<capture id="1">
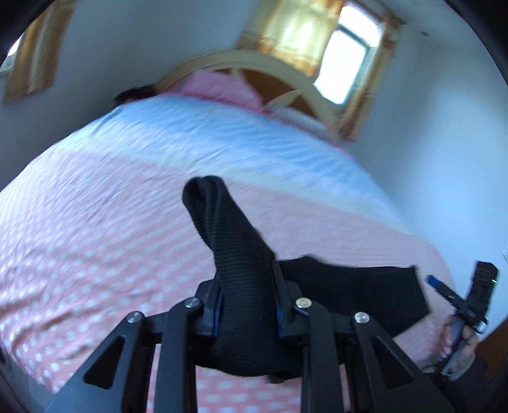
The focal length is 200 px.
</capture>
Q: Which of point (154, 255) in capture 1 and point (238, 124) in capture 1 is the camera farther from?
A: That would be point (238, 124) in capture 1.
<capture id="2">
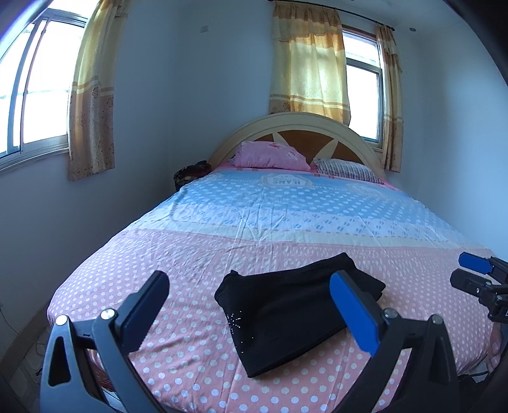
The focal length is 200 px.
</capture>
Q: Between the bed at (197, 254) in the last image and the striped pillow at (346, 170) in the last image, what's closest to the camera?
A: The bed is closer to the camera.
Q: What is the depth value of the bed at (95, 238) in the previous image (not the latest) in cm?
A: Somewhere near 19.3 centimetres.
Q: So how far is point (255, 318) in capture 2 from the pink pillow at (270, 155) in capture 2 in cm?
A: 138.5 centimetres or so.
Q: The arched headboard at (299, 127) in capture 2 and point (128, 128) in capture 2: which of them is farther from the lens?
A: the arched headboard at (299, 127) in capture 2
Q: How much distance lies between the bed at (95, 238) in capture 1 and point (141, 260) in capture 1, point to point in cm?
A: It's about 7.5 centimetres.
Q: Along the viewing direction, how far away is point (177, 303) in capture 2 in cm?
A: About 29.7 centimetres from the camera.
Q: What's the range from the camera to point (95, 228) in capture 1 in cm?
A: The depth is 20.3 centimetres.
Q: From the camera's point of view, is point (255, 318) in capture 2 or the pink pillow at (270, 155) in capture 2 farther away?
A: Looks like the pink pillow at (270, 155) in capture 2.
